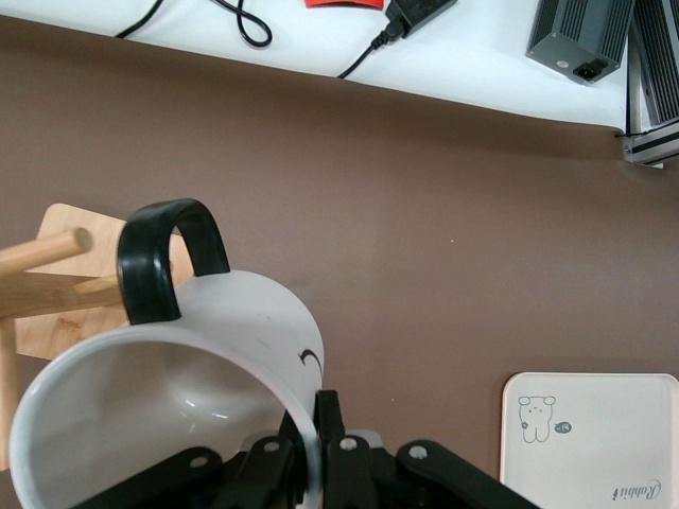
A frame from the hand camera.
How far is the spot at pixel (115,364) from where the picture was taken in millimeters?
approx. 156 mm

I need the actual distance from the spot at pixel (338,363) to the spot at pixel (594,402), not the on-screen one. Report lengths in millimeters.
approx. 384 mm

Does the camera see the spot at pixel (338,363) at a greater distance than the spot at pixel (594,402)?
no

